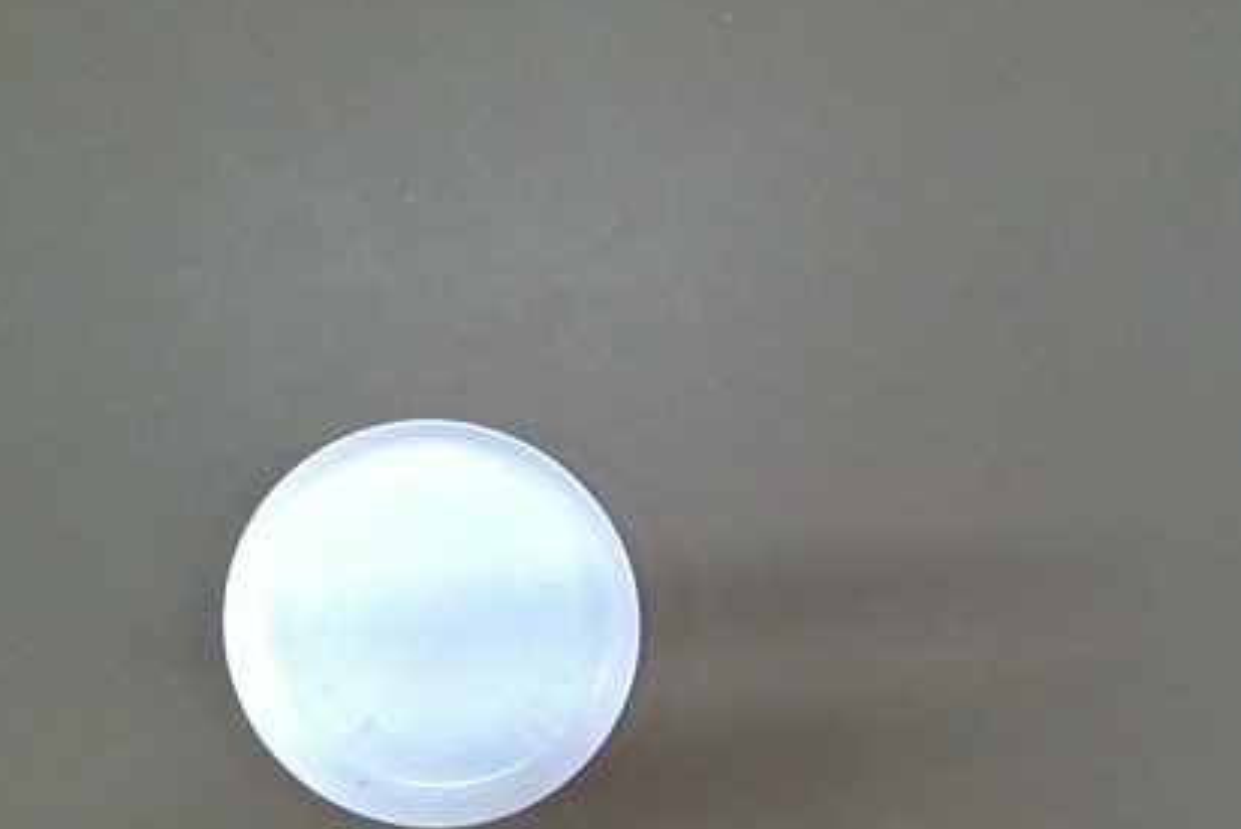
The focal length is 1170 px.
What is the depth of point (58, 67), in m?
0.50
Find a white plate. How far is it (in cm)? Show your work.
Pixel: (435, 592)
Endpoints: (228, 595), (637, 653)
Size in pixels = sqrt((637 - 228)^2 + (653 - 595)^2) = 413 px
True size: about 18.4 cm
Distance from the camera = focal length * true size / size in pixels = 1170 * 18.4 / 413 = 52.1 cm
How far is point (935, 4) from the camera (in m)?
0.51
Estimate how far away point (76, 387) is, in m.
0.52
